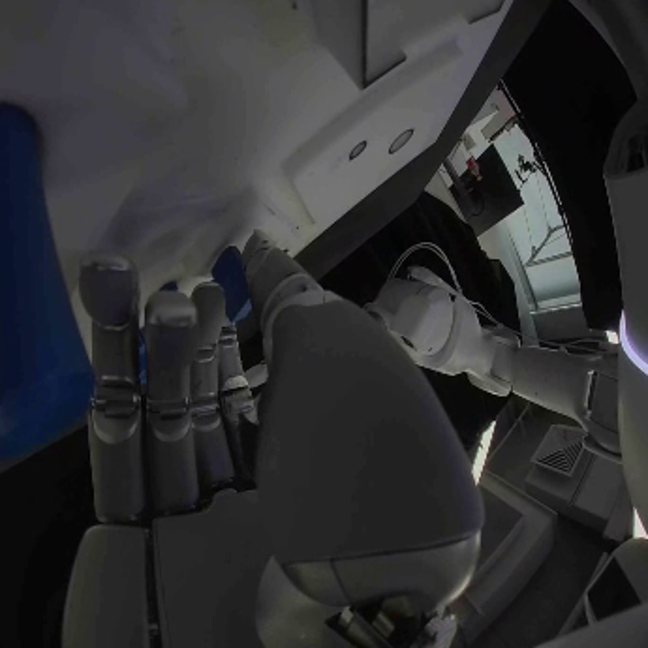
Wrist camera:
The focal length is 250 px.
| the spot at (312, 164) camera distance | 120 mm. |
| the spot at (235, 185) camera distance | 102 mm. |
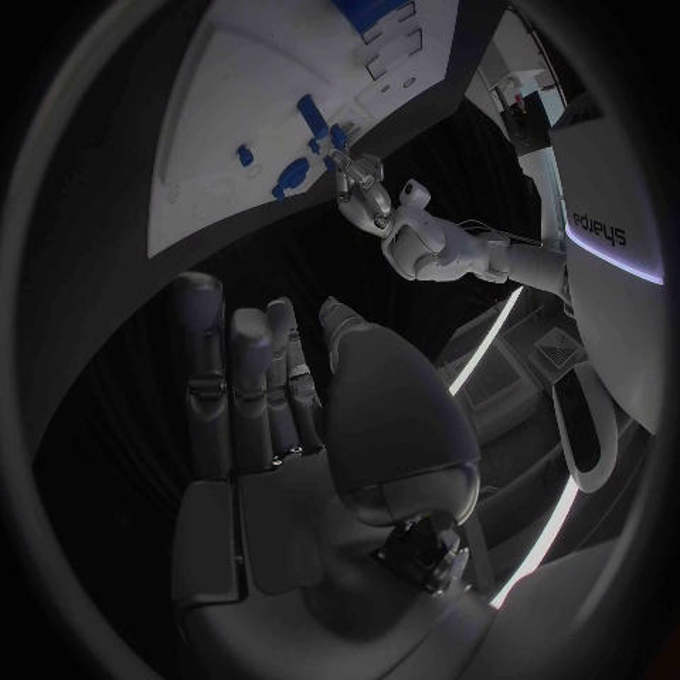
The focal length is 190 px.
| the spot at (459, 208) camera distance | 964 mm. |
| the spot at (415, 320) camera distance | 1235 mm. |
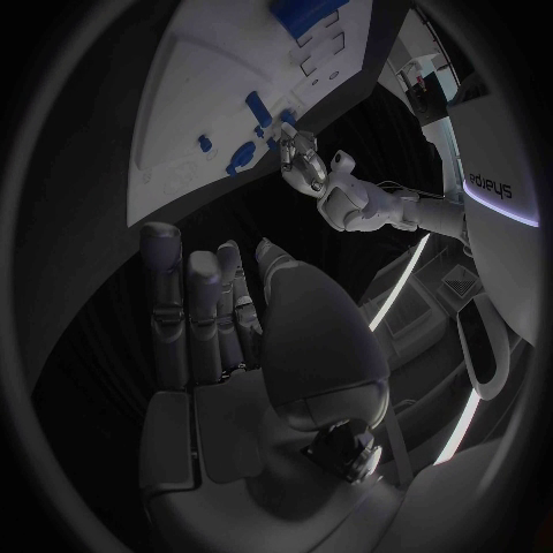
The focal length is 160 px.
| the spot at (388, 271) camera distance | 2499 mm. |
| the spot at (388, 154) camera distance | 906 mm. |
